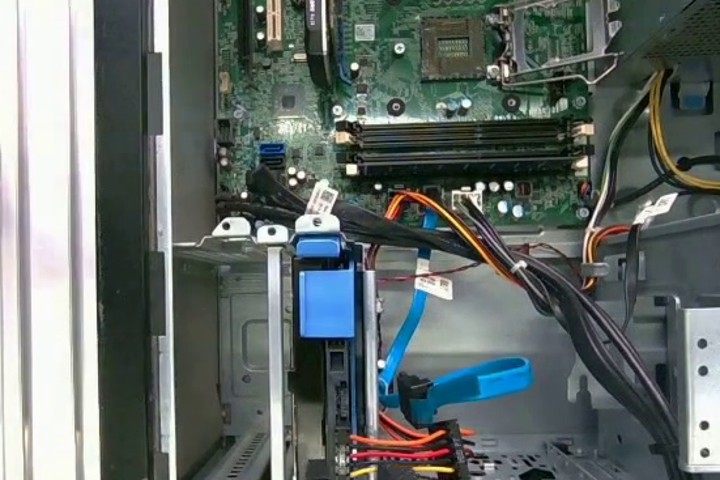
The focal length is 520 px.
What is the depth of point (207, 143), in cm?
31.9
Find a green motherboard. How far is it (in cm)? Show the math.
Pixel: (417, 43)
Edge pixels: (218, 95), (588, 95)
Size in the image = 588 - 218 = 370 px
Real size ≈ 24.2 cm
Depth = focal length · real size / size in the image = 520 · 24.2 / 370 = 34.0 cm
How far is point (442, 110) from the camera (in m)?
0.339
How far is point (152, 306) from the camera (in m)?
0.195
